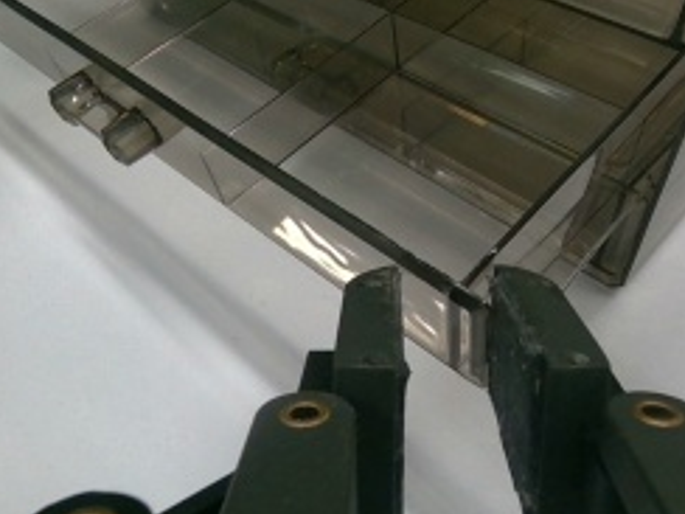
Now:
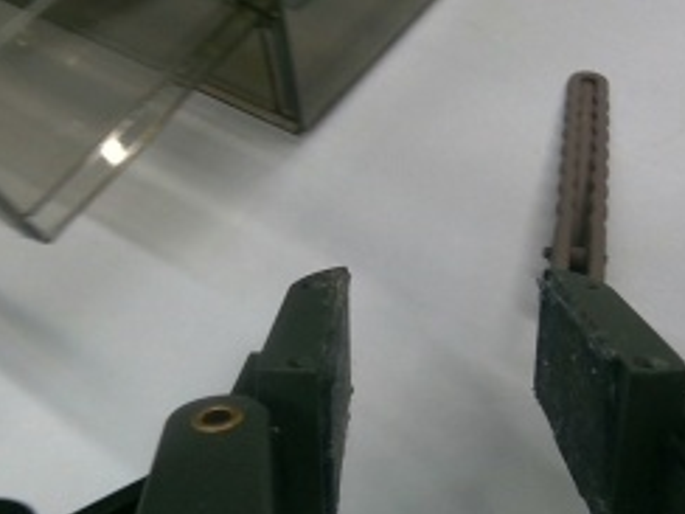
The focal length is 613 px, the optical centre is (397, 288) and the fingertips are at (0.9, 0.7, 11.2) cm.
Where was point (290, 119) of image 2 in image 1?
[606, 271]
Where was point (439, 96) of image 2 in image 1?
out of view
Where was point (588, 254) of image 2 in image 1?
out of view
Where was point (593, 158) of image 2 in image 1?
out of view
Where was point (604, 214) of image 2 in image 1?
out of view
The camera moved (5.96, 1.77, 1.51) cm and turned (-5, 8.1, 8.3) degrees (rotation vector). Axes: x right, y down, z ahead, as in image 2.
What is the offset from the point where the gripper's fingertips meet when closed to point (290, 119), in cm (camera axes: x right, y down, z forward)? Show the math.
Same point in image 1: (606, 271)
Lens distortion: small
With the camera's turn undone = (606, 271) rotated by (5, -8.1, -8.3) degrees = (506, 196)
Disparity in x = 506 - 290 = 216 px
Pixels from centre = 506 - 397 = 109 px
Depth = (focal length × move right - pixels from centre × move ahead) / disparity = (613 × 5.96 - 109 × 1.51) / 216 = (3653.48 - 164.59) / 216 = 3488.89 / 216 = 16.2 cm
Right of the camera = (x - centre x) × depth / focal length = (290 - 397) × 16.2 / 613 = -2.8 cm
Down from the camera = (y - centre y) × depth / focal length = (119 - 288) × 16.2 / 613 = -4.5 cm
Offset = (right, down, depth) - fingertips = (-2.8, -4.5, 16.2) - (0.9, 0.7, 11.2) = (-3.7, -5.2, 5.0) cm
Between the fingers? no
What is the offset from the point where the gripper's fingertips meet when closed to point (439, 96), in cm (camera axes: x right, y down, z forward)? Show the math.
Same point in image 1: out of view, so can't triangulate
Estimated depth ≈ 16.9 cm
Right of the camera = (x - centre x) × depth / focal length = (439 - 397) × 16.9 / 613 = 1.2 cm
Down from the camera = (y - centre y) × depth / focal length = (96 - 288) × 16.9 / 613 = -5.3 cm
Offset = (right, down, depth) - fingertips = (1.2, -5.3, 16.9) - (0.9, 0.7, 11.2) = (0.3, -6.0, 5.7) cm
Between the fingers? no
